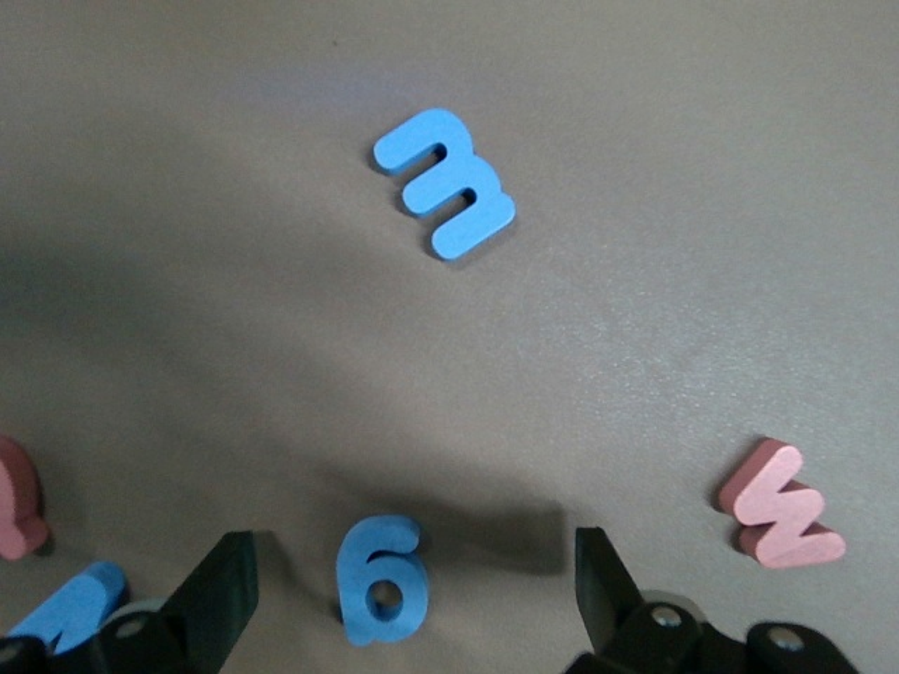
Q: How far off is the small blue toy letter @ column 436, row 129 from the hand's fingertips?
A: Approximately 11.7 centimeters.
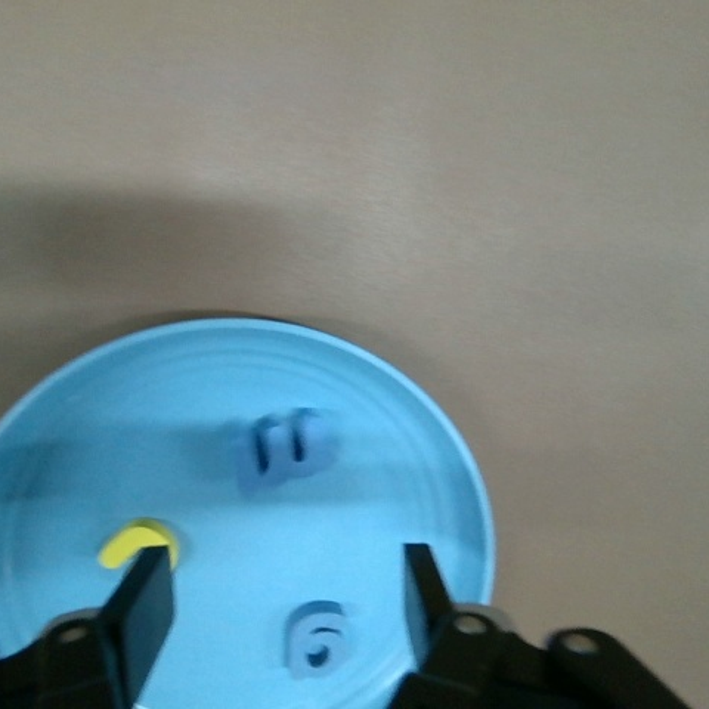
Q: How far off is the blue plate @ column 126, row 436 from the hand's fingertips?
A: Approximately 8.2 centimeters.
